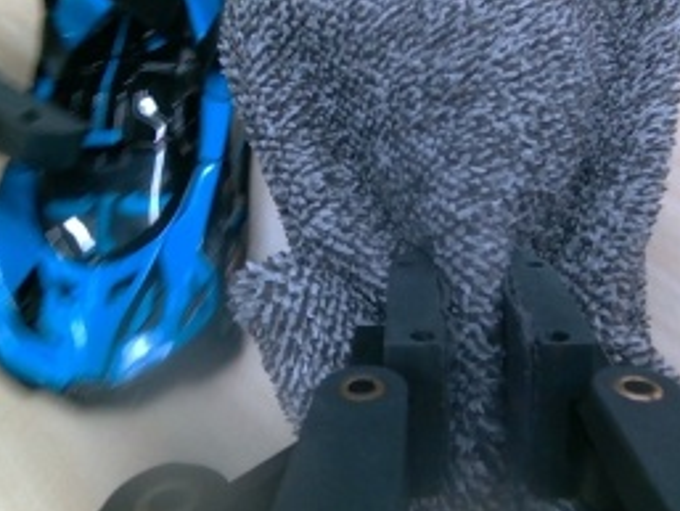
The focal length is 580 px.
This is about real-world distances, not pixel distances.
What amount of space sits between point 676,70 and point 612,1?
1.5cm

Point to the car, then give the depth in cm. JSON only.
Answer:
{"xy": [109, 250], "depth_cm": 15.9}

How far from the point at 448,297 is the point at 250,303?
32 millimetres

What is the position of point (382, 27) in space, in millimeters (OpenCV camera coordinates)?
(7, -35, 90)

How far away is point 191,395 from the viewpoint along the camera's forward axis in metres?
0.162

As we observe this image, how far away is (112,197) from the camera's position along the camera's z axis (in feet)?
0.540

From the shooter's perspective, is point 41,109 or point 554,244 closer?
point 554,244

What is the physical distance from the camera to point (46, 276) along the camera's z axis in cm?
15.9

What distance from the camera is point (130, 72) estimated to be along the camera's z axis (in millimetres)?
181

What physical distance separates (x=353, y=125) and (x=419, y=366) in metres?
0.043

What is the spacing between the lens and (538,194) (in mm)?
83

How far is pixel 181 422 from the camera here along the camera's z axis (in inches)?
6.27

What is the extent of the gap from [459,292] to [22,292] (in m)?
0.124

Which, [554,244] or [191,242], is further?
[191,242]

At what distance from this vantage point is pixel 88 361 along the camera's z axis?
15.1cm

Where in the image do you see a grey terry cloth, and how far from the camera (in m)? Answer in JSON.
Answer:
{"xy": [453, 104], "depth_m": 0.085}

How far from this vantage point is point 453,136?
0.276ft

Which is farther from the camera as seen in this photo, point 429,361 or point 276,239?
point 276,239

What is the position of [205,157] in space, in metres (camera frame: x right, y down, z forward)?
(-0.037, -0.028, 0.169)
